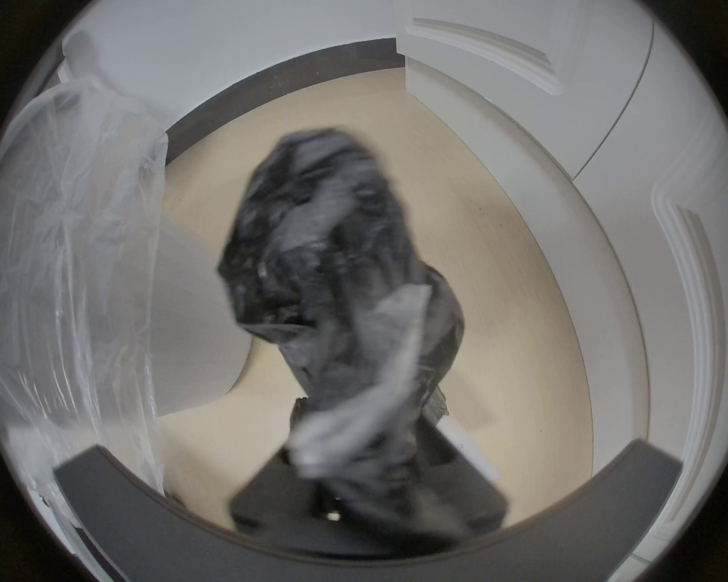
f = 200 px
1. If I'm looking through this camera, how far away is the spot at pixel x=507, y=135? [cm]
about 15.0 centimetres
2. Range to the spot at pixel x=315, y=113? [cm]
about 30.5 centimetres
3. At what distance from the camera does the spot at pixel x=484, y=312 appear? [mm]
about 169 millimetres
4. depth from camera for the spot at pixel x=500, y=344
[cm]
about 15.8 centimetres
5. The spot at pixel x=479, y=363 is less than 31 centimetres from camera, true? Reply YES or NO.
YES
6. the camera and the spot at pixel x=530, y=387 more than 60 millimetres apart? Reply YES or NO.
YES
